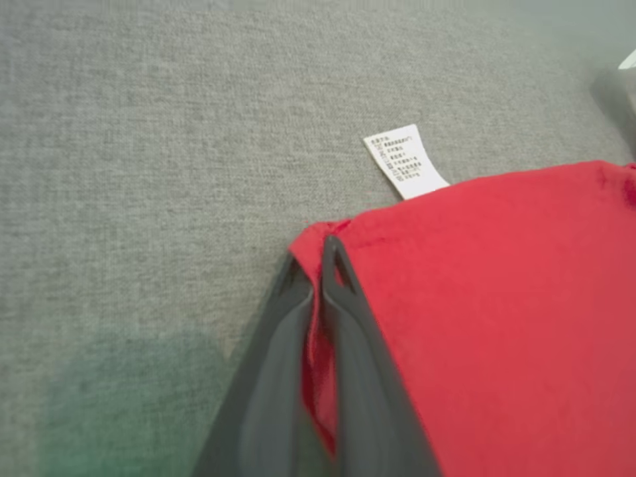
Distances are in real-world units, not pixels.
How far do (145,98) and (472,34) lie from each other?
0.18 m

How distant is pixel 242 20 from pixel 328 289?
0.369 ft

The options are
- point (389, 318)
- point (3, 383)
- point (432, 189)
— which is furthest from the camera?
point (432, 189)

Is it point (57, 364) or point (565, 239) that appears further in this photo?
point (565, 239)

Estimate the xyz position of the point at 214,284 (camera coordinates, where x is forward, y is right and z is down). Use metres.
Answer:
(0.088, -0.028, 0.013)

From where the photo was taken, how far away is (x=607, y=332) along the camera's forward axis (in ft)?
0.42

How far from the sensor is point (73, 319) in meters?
0.07

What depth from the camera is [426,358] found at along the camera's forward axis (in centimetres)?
10.0

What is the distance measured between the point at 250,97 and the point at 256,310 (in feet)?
0.24

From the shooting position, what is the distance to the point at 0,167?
0.255 ft

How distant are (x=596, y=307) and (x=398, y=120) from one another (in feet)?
0.37

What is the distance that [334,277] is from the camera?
88 mm

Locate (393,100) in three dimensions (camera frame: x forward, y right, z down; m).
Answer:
(0.137, 0.032, -0.059)

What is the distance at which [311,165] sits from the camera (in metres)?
0.11

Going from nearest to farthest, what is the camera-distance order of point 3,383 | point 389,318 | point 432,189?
point 3,383, point 389,318, point 432,189

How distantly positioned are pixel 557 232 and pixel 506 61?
10.7 centimetres

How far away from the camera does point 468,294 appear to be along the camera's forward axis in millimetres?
114

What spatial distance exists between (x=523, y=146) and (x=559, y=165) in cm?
2.3

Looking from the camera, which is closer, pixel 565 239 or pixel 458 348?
pixel 458 348

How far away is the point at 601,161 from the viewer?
170 mm

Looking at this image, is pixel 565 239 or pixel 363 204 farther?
pixel 565 239

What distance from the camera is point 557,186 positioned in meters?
0.15

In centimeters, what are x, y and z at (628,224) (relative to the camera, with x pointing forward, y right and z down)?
(16.1, 15.7, -0.7)
